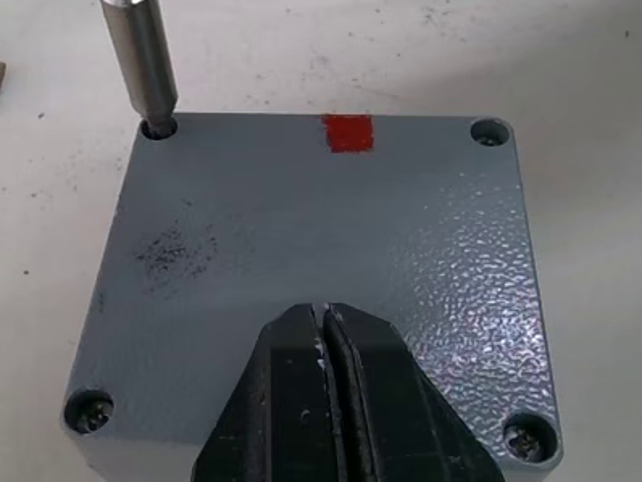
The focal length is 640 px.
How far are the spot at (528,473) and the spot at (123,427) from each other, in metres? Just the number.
0.061

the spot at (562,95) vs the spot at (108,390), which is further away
spot at (562,95)

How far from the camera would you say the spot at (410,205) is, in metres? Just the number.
0.118

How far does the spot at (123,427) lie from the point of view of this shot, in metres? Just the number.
0.093

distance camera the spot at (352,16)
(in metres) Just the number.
0.245

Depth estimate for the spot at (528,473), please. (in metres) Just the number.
0.095

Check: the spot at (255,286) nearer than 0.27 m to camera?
Yes

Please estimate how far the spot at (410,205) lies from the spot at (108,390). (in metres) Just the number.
0.062

